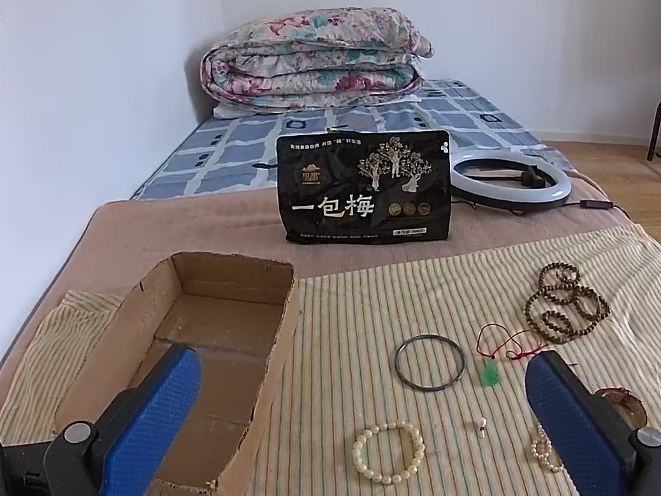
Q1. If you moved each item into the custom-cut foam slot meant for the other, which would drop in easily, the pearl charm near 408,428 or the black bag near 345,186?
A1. The pearl charm

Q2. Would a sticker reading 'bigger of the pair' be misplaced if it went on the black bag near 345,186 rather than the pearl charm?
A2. No

